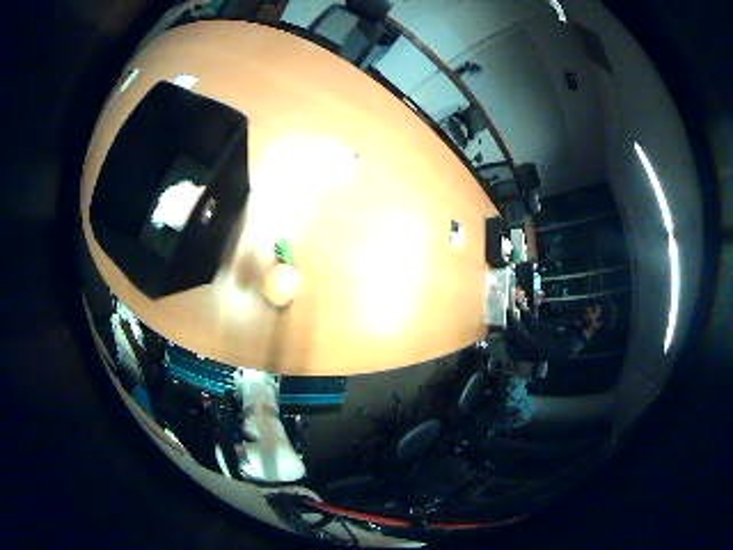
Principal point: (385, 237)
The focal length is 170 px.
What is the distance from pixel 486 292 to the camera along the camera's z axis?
1.155m

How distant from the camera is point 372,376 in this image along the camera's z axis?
1233 millimetres

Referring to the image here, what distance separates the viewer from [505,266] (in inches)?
46.70

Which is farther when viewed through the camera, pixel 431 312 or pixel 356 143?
pixel 431 312

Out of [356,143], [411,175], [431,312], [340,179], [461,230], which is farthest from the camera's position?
[461,230]

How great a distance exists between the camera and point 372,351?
527 millimetres

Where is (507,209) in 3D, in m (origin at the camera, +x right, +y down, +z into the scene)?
(2.160, -0.457, 2.712)

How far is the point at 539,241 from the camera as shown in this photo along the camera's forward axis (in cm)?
340.0

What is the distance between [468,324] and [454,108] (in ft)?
9.112

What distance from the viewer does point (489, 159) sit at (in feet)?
9.079

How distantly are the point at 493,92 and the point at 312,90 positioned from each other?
2.597 metres

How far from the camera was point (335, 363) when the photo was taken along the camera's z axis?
441 millimetres

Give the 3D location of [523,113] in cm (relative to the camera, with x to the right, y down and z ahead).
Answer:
(208.1, -187.0, 180.8)

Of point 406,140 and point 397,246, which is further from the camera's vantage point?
point 406,140

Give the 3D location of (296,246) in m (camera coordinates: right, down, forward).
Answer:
(-0.256, 0.032, 0.446)

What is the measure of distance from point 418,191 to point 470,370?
2.607 metres

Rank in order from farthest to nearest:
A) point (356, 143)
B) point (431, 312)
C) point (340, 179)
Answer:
point (431, 312), point (356, 143), point (340, 179)

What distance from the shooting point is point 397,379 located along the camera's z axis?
137.3 cm

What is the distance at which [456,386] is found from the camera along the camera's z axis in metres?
1.691

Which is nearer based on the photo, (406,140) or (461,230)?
(406,140)

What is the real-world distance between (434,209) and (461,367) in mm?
2517

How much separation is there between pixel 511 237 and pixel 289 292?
179.4 cm

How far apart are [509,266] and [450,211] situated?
2.493ft
